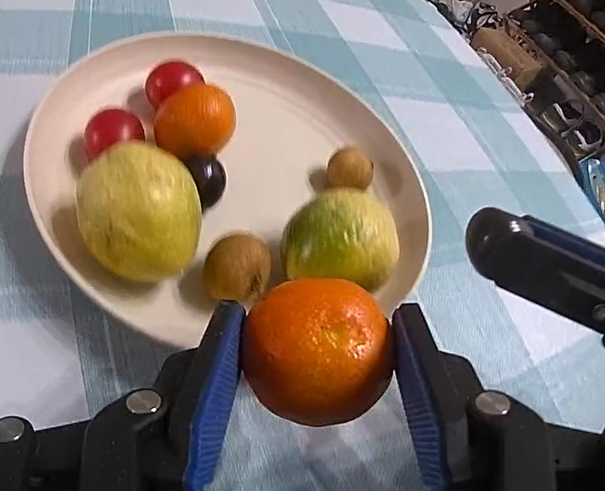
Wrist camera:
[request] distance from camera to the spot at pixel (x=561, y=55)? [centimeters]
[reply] Approximately 173.9 cm.
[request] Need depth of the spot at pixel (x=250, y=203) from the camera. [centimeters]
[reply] The camera is 27.5 cm from the spot at pixel (x=250, y=203).
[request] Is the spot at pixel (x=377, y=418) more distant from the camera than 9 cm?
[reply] Yes
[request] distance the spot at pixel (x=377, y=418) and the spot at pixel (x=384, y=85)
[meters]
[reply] Around 0.315 m, point to point.
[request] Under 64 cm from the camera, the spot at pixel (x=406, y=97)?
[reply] Yes
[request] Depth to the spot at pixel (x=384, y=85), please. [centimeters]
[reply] Looks like 42.1 cm.
